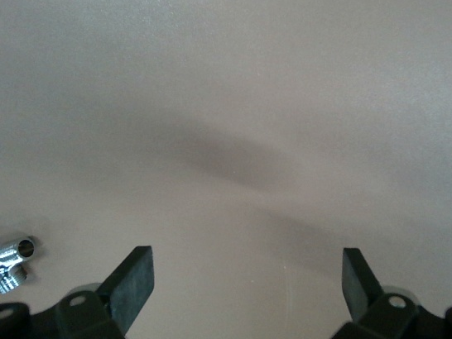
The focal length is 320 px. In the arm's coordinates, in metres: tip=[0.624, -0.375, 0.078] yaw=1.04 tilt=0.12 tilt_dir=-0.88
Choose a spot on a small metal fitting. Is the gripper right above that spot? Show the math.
Small metal fitting: at (17, 251)
Going straight down, the gripper lands at: (258, 203)
Offset right in the picture ≈ -0.191 m
Offset up in the picture ≈ -0.037 m
Picture right, in the arm's axes = (cos(yaw), sin(yaw)) = (cos(1.04), sin(1.04)) = (0.506, 0.862)
Picture up, in the arm's axes = (-sin(yaw), cos(yaw)) = (-0.862, 0.506)
Move = offset right × picture right + offset up × picture up = -0.191 × (0.506, 0.862) + (-0.037) × (-0.862, 0.506) = (-0.065, -0.183) m
Goal = tip + move = (0.624, -0.375) + (-0.065, -0.183) = (0.559, -0.558) m
Distance to move = √((-0.065)² + (-0.183)²) = 0.194 m
Lined up (within 0.02 m)? 0.194 ≥ 0.02, so no
